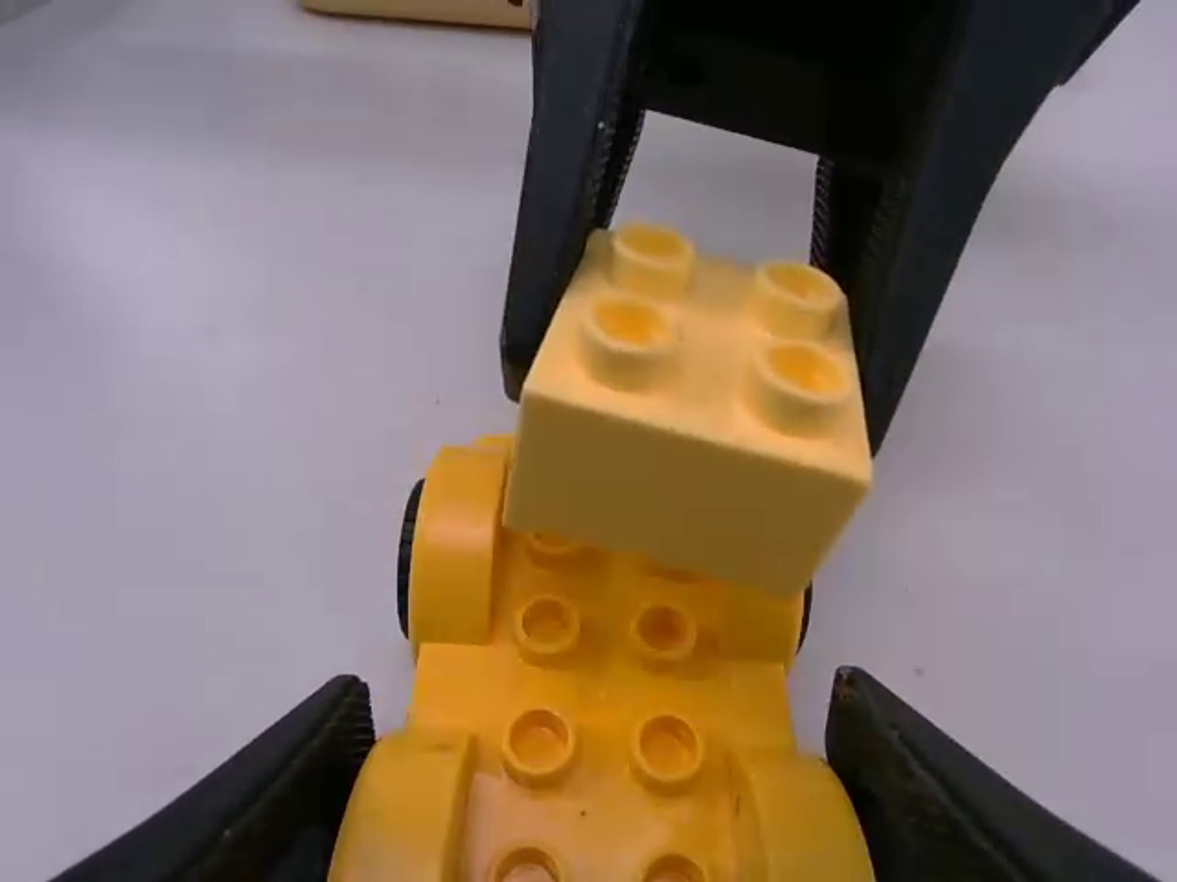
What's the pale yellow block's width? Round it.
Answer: About 3 centimetres across.
